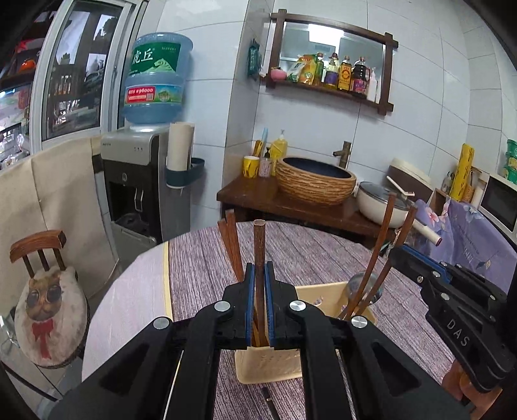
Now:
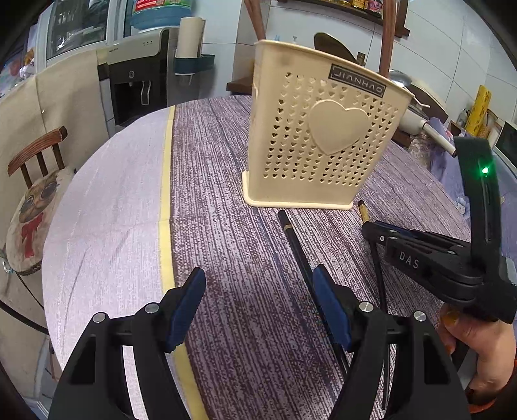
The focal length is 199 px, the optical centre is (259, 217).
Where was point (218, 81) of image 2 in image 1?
[208, 184]
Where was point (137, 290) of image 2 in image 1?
out of view
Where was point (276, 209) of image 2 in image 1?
[261, 384]
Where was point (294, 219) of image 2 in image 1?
[273, 390]
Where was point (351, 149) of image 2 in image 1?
hidden
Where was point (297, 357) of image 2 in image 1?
out of view
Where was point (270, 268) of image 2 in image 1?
out of view
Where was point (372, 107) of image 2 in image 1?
hidden
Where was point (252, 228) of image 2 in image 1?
[244, 400]
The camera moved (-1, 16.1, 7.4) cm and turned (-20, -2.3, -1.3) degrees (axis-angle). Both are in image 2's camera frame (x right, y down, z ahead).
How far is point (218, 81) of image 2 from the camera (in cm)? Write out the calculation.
Match in image 1: (208, 184)
Lens distortion: too large to triangulate
Depth ≈ 70.9 cm
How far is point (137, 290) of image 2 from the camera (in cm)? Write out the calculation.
Match in image 1: out of view, so can't triangulate
Depth ≈ 12.5 cm
